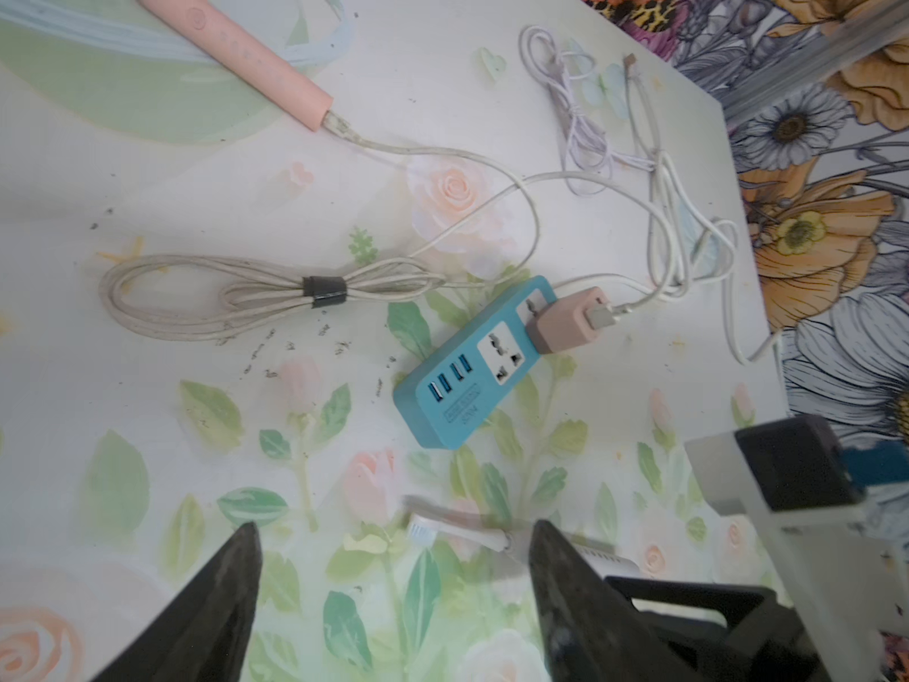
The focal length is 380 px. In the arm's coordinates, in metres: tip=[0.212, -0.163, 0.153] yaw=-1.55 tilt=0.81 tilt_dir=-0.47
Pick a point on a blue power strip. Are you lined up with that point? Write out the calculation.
Blue power strip: at (451, 391)
Spot straight below the gripper: (289, 477)
Offset right in the picture ≈ 0.099 m
Offset up in the picture ≈ 0.048 m
Picture right, in the arm's axes = (cos(yaw), sin(yaw)) = (cos(-1.55), sin(-1.55)) = (0.021, -1.000)
Picture up, in the arm's axes = (-sin(yaw), cos(yaw)) = (1.000, 0.021)
Move = offset right * picture right + offset up * picture up = 0.099 * (0.021, -1.000) + 0.048 * (1.000, 0.021) = (0.050, -0.098) m
Goal = tip + move = (0.212, -0.163) + (0.050, -0.098) = (0.262, -0.261) m
Length of the move = sqrt(0.050^2 + (-0.098)^2) = 0.110 m
Lined up (within 0.02 m)? 0.110 >= 0.02, so no
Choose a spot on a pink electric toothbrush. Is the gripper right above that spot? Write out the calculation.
Pink electric toothbrush: at (224, 50)
Spot straight below the gripper: (289, 477)
Offset right in the picture ≈ -0.058 m
Offset up in the picture ≈ 0.246 m
Picture right, in the arm's axes = (cos(yaw), sin(yaw)) = (cos(-1.55), sin(-1.55)) = (0.021, -1.000)
Picture up, in the arm's axes = (-sin(yaw), cos(yaw)) = (1.000, 0.021)
Move = offset right * picture right + offset up * picture up = -0.058 * (0.021, -1.000) + 0.246 * (1.000, 0.021) = (0.245, 0.063) m
Goal = tip + move = (0.212, -0.163) + (0.245, 0.063) = (0.457, -0.100) m
Length of the move = sqrt(0.245^2 + 0.063^2) = 0.253 m
Lined up (within 0.02 m)? 0.253 >= 0.02, so no
